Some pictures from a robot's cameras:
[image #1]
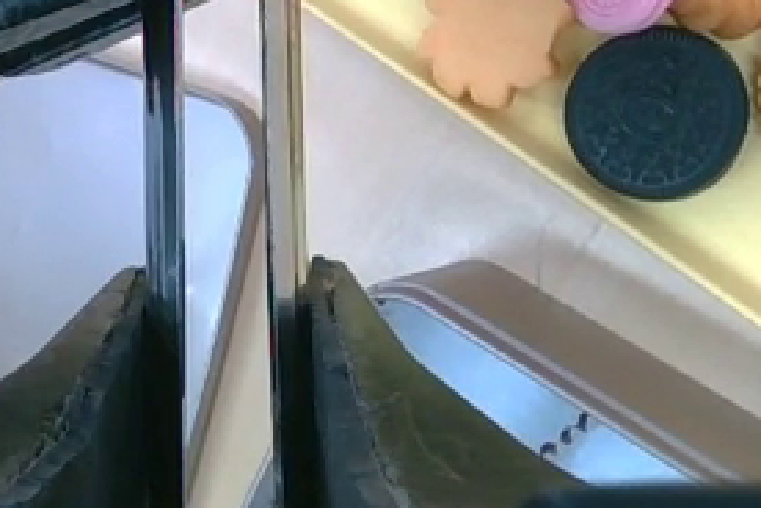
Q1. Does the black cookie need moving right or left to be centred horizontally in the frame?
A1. left

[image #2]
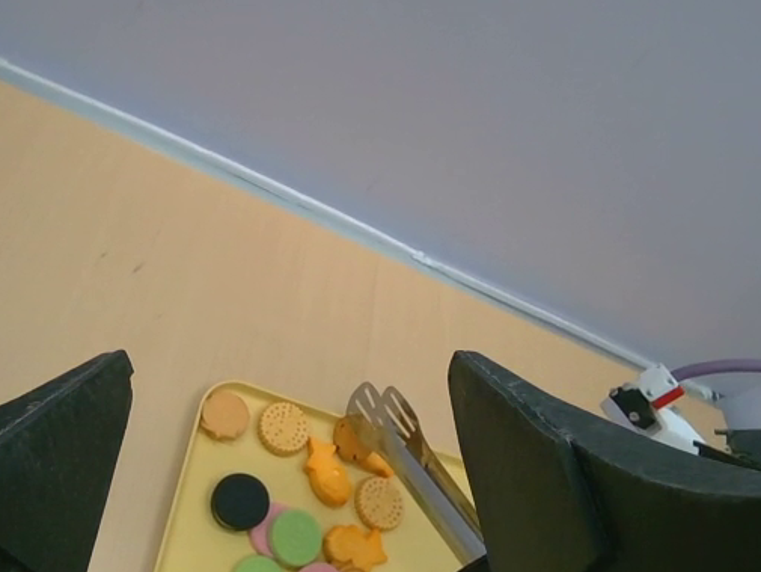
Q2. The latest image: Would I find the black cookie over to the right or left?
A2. left

